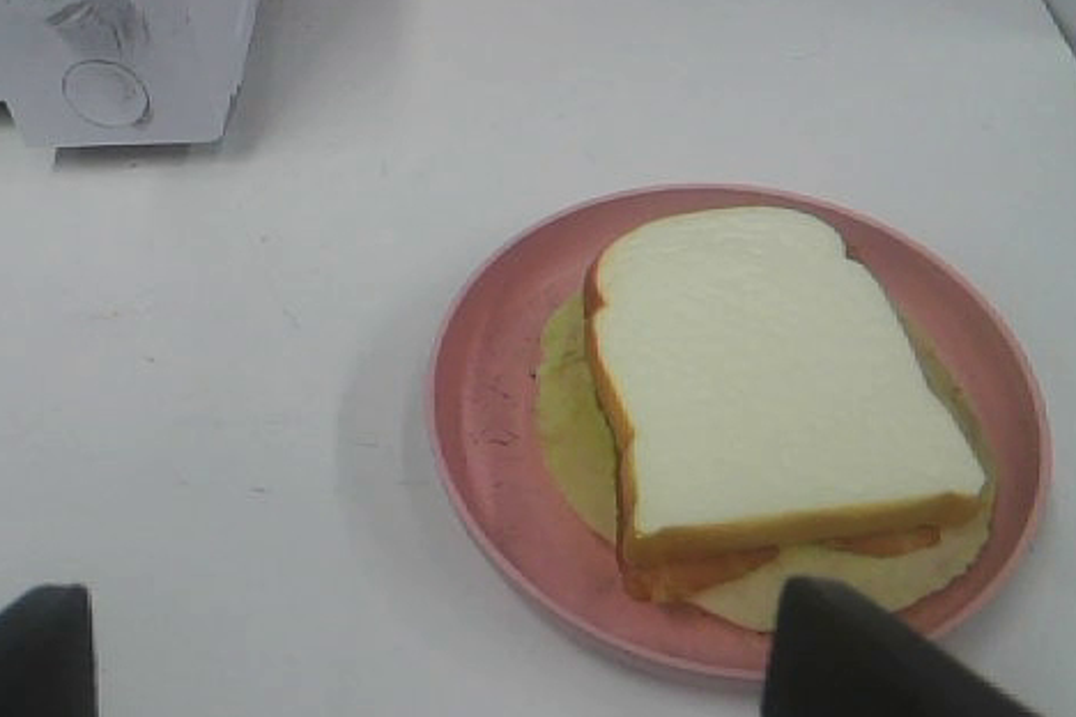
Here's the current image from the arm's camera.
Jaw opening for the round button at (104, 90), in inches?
About 1.4 inches.

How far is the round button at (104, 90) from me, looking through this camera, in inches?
About 19.7 inches.

